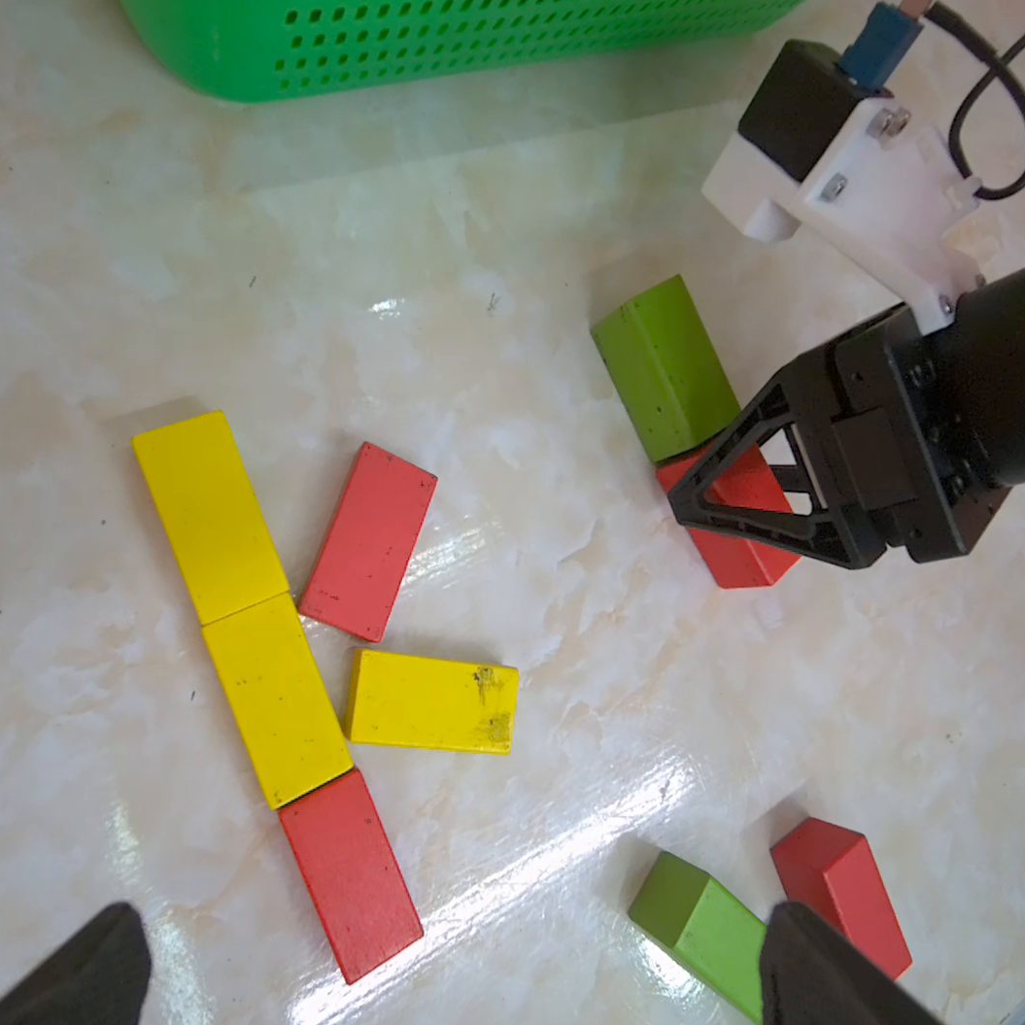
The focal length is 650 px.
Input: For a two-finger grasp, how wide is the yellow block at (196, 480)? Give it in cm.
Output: That'd be about 2.9cm.
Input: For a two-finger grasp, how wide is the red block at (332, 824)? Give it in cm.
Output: That'd be about 2.9cm.
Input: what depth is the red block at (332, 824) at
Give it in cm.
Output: Approximately 21.5cm.
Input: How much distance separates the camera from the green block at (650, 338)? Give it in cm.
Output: Approximately 25.6cm.
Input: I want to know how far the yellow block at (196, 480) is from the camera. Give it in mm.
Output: Close to 210mm.
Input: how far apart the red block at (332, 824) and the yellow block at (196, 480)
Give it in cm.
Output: The distance is about 11.4cm.
